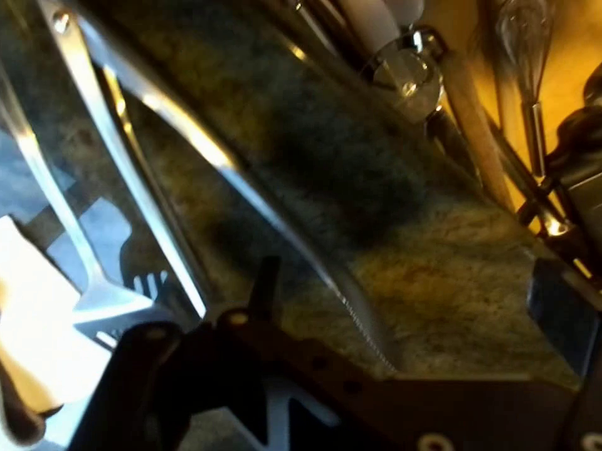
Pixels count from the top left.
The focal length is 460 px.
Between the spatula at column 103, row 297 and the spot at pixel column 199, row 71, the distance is 19 centimeters.
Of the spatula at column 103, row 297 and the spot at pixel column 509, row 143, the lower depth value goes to the spatula at column 103, row 297.
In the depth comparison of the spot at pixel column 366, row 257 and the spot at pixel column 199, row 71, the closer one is the spot at pixel column 199, row 71.
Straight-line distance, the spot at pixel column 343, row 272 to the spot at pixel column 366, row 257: 2 centimeters.
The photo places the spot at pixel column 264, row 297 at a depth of 13 centimeters.
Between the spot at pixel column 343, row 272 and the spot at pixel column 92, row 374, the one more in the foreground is the spot at pixel column 343, row 272.
